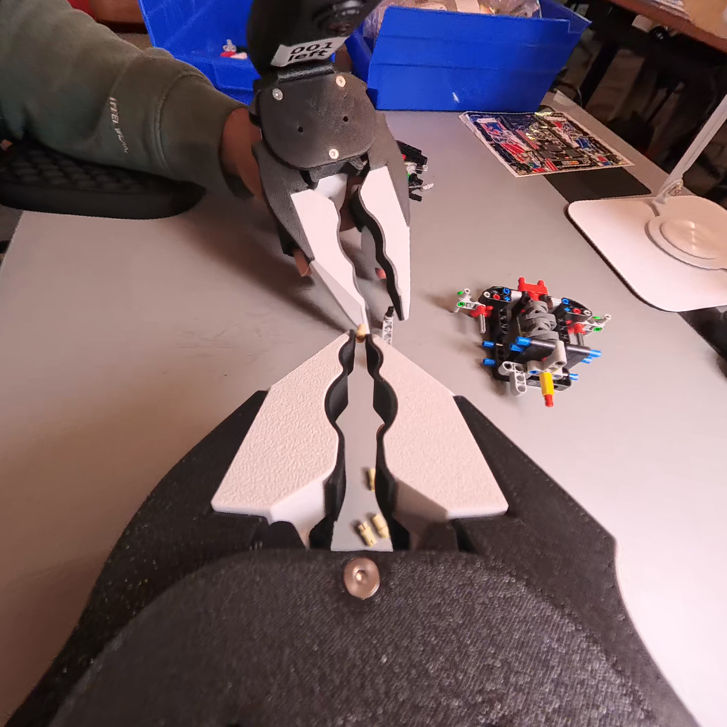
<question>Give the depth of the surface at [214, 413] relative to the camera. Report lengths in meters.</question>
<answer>about 0.197 m</answer>
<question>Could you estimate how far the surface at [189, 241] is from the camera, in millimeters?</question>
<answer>about 273 mm</answer>
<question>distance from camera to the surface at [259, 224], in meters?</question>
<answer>about 0.293 m</answer>
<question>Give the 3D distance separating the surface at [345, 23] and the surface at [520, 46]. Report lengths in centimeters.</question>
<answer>about 43.8 cm</answer>
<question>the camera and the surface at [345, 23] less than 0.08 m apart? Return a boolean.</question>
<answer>false</answer>
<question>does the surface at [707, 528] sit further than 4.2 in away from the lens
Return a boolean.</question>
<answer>true</answer>
